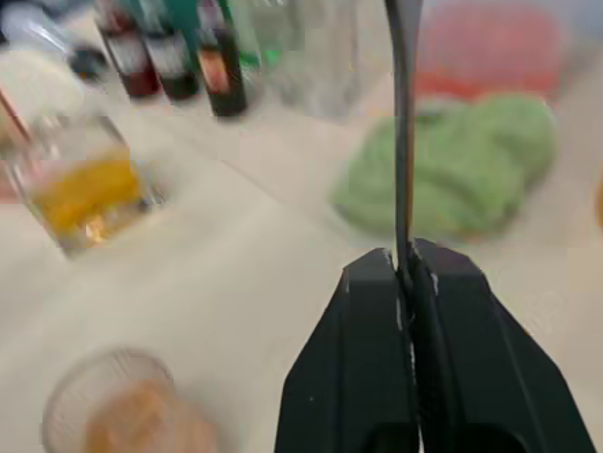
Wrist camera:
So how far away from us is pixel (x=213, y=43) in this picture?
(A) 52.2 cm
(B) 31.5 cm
A
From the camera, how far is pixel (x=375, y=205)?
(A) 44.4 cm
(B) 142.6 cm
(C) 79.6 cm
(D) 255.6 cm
A
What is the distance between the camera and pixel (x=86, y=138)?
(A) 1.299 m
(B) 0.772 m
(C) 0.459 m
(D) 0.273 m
C
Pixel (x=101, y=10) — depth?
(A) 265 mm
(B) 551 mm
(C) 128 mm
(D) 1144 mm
B
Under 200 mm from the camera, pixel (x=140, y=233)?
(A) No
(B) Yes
A
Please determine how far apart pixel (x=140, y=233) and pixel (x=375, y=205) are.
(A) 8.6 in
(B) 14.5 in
A
